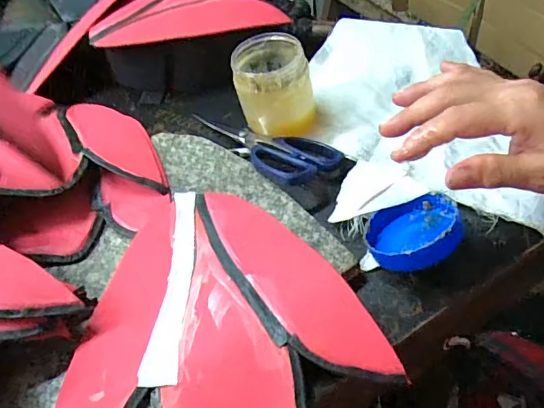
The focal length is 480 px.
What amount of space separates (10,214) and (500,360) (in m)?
0.526

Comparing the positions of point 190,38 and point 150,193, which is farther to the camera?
point 190,38

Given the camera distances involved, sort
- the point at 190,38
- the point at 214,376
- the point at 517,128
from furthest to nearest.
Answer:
the point at 190,38
the point at 214,376
the point at 517,128

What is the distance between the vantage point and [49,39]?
28.76 inches

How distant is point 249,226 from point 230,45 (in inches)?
9.81

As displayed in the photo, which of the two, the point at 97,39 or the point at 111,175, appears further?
the point at 97,39

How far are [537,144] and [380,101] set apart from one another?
0.272 meters

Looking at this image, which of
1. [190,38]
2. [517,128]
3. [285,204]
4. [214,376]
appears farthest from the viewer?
[190,38]

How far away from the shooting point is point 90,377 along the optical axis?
0.331 metres

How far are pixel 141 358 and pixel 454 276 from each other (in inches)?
9.39

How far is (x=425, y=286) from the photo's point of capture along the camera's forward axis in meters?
0.362

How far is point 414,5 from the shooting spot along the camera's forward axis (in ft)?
3.646

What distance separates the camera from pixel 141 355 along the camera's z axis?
0.333m

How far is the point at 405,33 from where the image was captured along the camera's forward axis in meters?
0.558

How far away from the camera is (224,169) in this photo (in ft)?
1.513

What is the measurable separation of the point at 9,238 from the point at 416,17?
1041 millimetres

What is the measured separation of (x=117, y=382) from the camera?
324mm

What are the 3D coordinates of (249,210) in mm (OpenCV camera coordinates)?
(-19, 6, 414)

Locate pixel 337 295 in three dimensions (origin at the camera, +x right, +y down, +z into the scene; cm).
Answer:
(4.8, 6.7, 34.9)

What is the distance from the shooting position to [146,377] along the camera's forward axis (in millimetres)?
323

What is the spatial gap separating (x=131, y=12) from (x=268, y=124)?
249mm

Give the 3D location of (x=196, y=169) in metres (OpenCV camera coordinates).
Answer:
(-0.072, -0.033, 0.467)

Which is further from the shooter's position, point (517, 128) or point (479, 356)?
point (479, 356)
